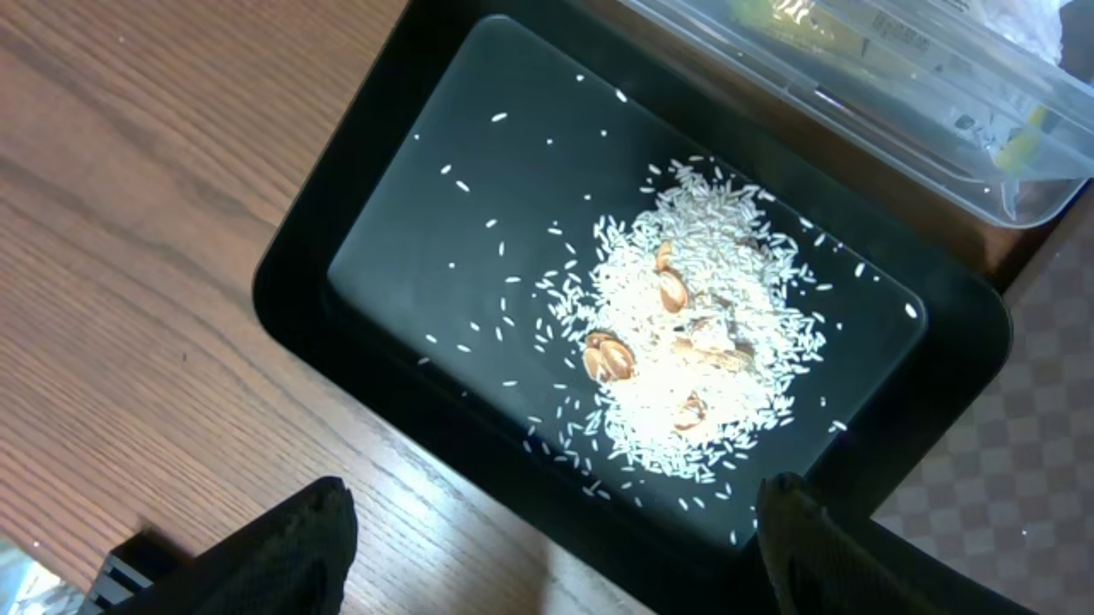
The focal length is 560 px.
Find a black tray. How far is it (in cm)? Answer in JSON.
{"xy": [359, 289], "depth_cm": 28.1}
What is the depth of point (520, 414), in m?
0.28
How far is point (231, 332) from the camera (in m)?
0.30
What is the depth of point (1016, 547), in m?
0.25
